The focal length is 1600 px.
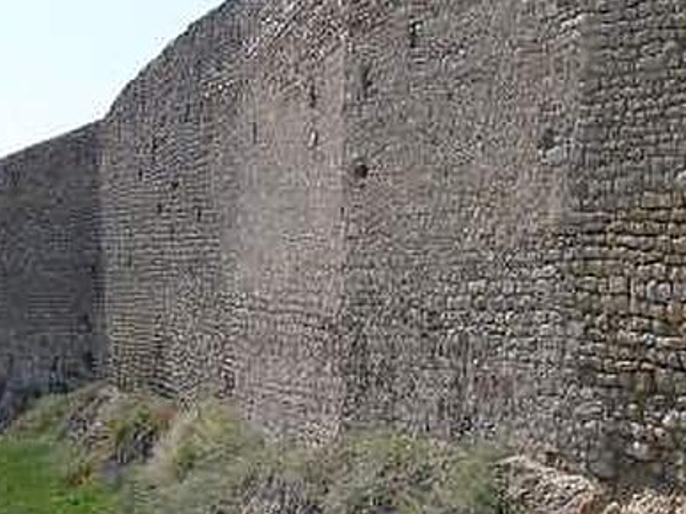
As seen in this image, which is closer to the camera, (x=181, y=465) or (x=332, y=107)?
(x=332, y=107)

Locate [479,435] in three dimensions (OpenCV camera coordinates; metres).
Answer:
(0.95, 1.25, 11.27)

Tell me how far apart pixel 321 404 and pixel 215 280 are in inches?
221

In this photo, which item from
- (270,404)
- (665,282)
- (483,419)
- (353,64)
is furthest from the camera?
(270,404)

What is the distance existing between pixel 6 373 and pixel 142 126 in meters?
7.54

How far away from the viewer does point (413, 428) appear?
1250 centimetres

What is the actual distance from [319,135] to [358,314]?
2.30 m

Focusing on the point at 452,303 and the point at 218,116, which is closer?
the point at 452,303

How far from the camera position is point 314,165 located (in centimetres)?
1540

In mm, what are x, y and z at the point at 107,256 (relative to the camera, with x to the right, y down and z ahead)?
(-3756, -15, 25354)

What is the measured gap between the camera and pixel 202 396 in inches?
782

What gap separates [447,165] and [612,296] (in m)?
2.90

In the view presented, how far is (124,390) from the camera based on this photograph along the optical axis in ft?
77.6

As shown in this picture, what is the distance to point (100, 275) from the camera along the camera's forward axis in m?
25.8

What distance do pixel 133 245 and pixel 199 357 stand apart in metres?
4.05

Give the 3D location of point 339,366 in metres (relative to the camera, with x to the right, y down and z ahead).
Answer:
(-0.03, 0.95, 14.00)

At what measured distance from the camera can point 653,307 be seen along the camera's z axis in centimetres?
920

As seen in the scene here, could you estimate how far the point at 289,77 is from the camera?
54.3 feet

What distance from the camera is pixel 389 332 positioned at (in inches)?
513

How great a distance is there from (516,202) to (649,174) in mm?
1798

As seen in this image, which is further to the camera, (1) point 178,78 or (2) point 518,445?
(1) point 178,78

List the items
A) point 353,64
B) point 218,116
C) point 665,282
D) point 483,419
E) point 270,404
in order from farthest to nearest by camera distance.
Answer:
point 218,116, point 270,404, point 353,64, point 483,419, point 665,282

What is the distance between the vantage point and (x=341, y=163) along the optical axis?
14235 mm
